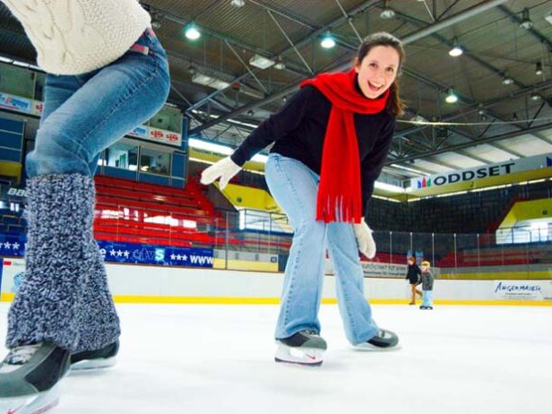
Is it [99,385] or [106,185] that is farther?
[106,185]

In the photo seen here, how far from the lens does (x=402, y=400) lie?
1.17 metres

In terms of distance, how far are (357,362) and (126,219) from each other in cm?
858

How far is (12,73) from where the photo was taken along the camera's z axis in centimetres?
1440

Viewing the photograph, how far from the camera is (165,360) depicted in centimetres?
179

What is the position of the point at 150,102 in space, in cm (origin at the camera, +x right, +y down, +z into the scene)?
(-32, -26, 134)

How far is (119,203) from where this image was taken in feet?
47.7

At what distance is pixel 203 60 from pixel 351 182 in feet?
41.8

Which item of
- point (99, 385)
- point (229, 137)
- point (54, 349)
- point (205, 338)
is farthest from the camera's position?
point (229, 137)

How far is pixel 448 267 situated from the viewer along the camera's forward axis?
43.5 feet

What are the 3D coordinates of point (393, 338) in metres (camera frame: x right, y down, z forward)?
(0.48, 0.53, 2.14)

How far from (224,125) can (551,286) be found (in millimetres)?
12080

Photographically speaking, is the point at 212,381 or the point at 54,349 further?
the point at 212,381

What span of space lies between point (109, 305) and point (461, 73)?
14373 mm

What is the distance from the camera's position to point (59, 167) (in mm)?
1082

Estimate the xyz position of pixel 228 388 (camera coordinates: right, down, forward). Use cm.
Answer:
(-12, 44, 129)

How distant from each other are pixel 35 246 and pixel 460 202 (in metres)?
24.9

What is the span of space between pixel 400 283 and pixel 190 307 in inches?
284

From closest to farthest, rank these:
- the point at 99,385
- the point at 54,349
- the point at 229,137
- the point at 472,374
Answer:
1. the point at 54,349
2. the point at 99,385
3. the point at 472,374
4. the point at 229,137

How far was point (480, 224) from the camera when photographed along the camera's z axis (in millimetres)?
23303

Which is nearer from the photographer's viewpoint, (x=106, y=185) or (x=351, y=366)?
(x=351, y=366)

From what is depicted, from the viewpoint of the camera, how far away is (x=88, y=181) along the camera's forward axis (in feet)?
3.71

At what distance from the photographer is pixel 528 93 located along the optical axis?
48.2 ft
